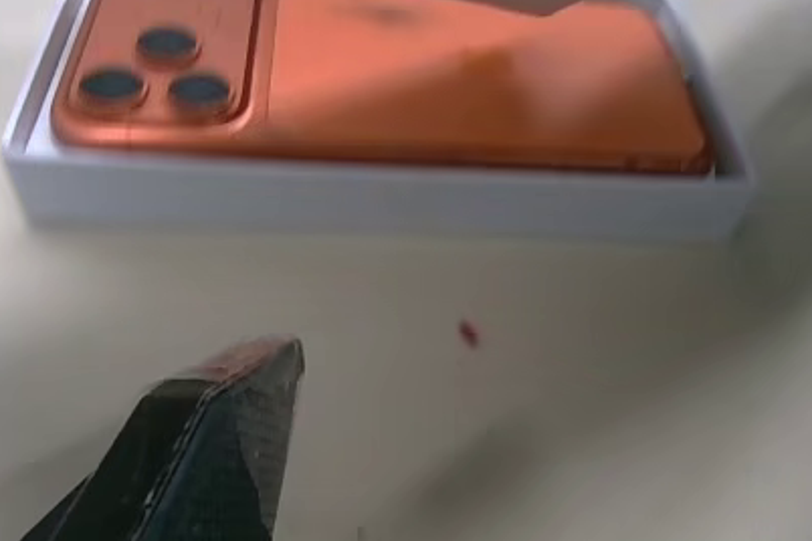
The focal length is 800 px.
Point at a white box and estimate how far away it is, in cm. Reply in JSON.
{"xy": [67, 184], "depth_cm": 17.7}
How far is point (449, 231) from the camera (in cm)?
19.7
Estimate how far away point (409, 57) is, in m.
0.200
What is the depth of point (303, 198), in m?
0.183
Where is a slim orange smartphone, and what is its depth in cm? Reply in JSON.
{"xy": [211, 59], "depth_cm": 18.8}
